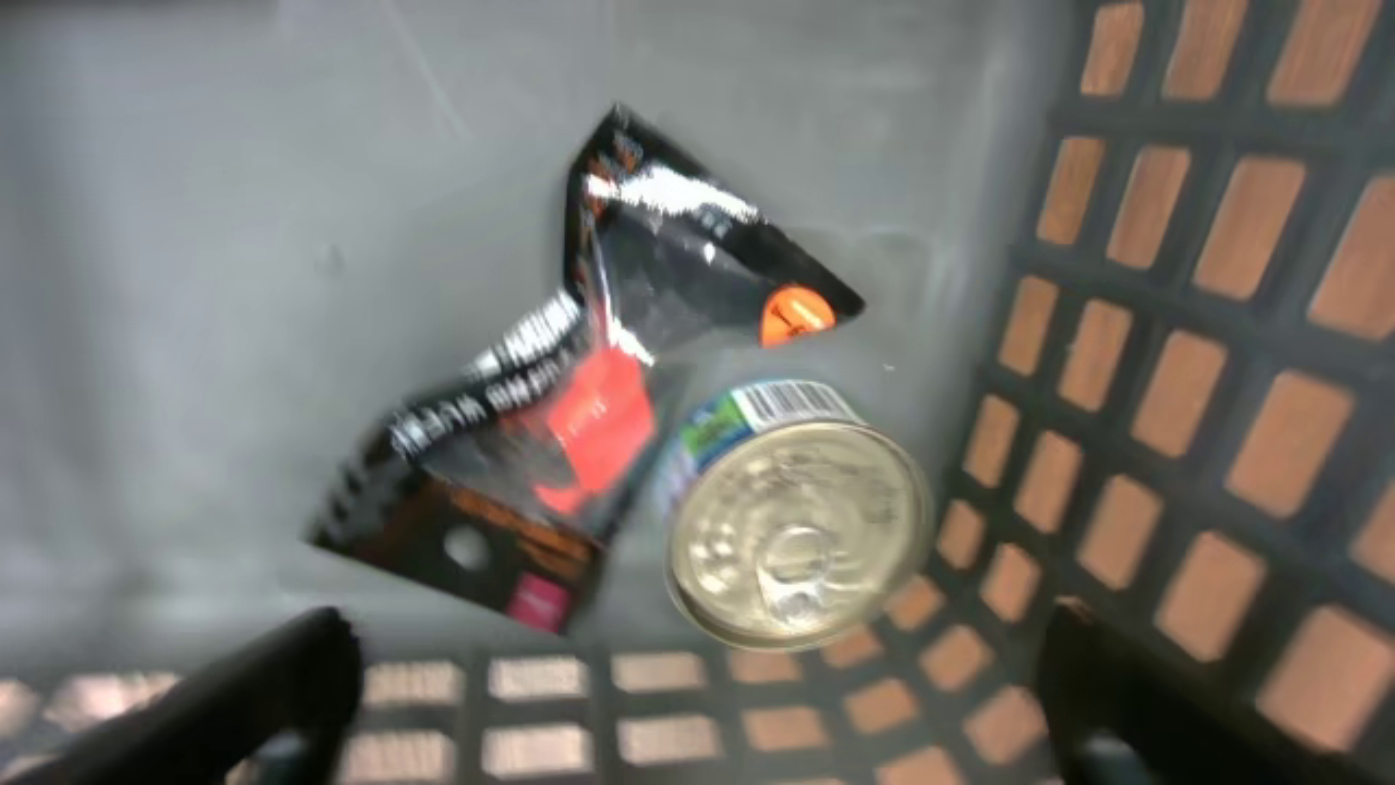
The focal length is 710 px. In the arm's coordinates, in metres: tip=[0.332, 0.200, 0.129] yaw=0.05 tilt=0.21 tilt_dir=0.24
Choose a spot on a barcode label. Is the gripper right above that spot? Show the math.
Barcode label: pixel (777, 402)
Spot straight below the gripper: (612, 357)
Offset right in the image ≈ 0.043 m
Offset up in the image ≈ -0.010 m
Image right, in the arm's axes = (cos(yaw), sin(yaw)) = (cos(0.05), sin(0.05)) = (0.999, 0.050)
Image up, in the arm's axes = (-sin(yaw), cos(yaw)) = (-0.050, 0.999)
Move = offset right * image right + offset up * image up = 0.043 * (0.999, 0.050) + (-0.010) * (-0.050, 0.999) = (0.043, -0.008) m
Goal = tip + move = (0.332, 0.200) + (0.043, -0.008) = (0.375, 0.192) m
Distance to move = sqrt(0.043^2 + (-0.008)^2) = 0.044 m
Lined up (within 0.02 m)? 0.044 >= 0.02, so no
